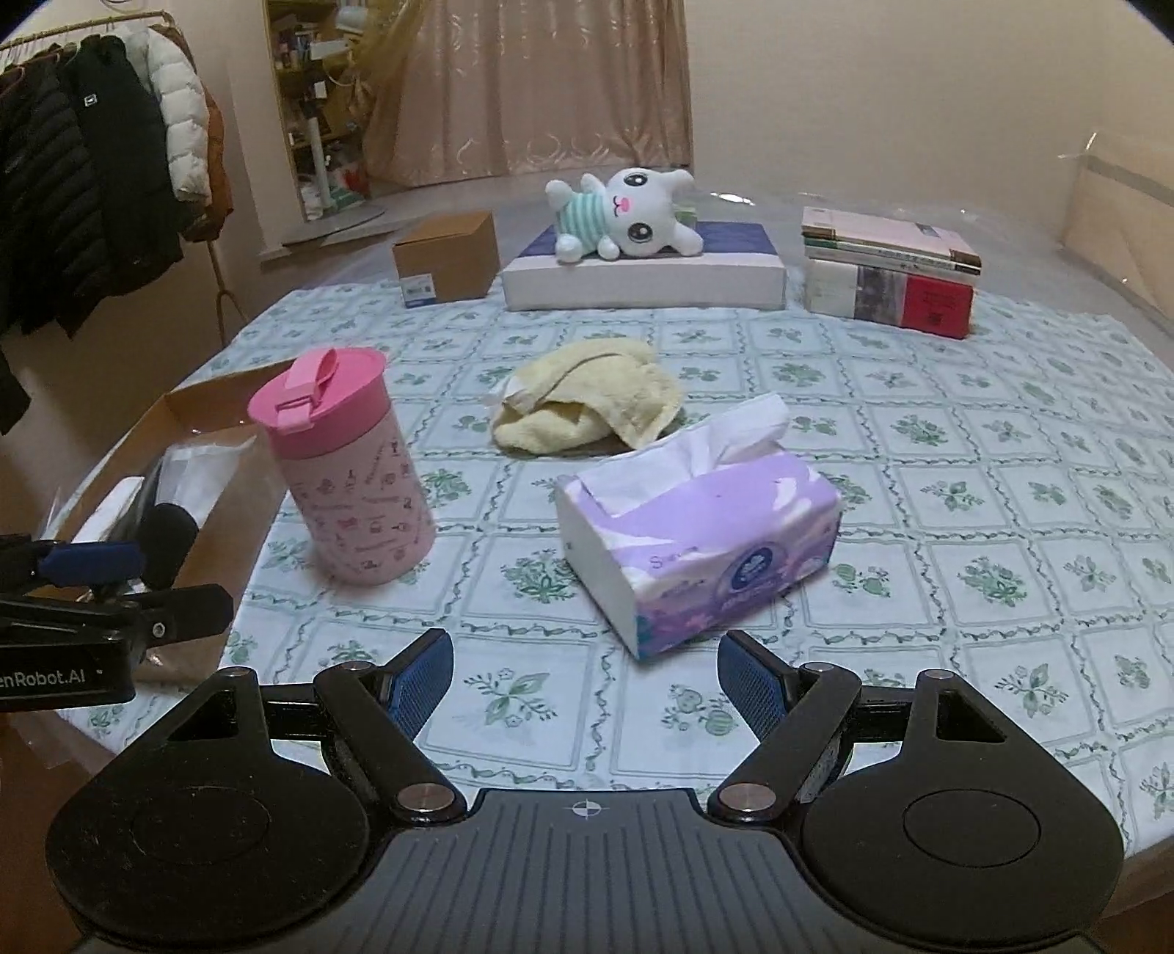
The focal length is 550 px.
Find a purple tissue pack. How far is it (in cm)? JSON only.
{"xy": [697, 544], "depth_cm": 25.8}
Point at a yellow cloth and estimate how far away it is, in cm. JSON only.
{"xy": [588, 403], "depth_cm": 41.2}
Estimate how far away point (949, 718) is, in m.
0.07
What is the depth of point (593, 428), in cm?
42.2
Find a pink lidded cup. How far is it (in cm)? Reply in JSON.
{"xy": [341, 470], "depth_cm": 29.8}
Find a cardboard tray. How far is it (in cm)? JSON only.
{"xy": [198, 403], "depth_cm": 50.3}
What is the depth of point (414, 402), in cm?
52.8
